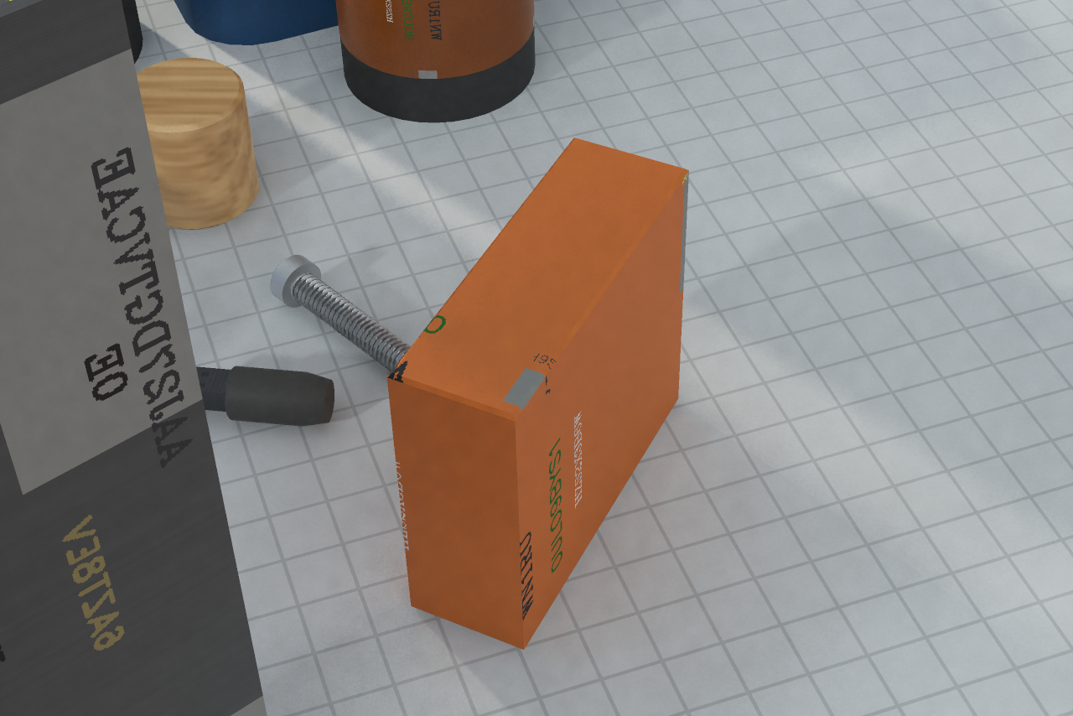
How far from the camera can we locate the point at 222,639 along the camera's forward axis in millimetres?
263

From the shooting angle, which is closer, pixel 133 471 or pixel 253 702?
pixel 133 471

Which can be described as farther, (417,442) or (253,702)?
(417,442)

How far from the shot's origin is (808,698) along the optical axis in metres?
0.378

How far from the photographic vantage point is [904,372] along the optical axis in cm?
44.6

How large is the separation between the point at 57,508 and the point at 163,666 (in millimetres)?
40

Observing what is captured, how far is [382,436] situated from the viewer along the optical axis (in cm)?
43.4

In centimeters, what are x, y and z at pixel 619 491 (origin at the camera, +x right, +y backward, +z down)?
(1.9, -41.7, 3.0)

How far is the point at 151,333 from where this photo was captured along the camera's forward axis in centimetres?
22.2

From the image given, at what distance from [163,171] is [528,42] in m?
0.113

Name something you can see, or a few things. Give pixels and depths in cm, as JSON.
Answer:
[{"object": "box", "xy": [540, 389], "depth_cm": 34.8}, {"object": "bolt", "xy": [334, 310], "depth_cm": 45.3}]

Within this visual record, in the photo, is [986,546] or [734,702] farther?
[986,546]

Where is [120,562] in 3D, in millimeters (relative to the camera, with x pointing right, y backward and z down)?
(-54, -241, 26)

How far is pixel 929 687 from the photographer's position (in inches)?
14.95

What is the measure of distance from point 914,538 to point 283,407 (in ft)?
0.478

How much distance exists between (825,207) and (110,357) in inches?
11.91

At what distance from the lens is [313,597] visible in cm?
40.0

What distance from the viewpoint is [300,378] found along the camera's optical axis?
1.412 ft
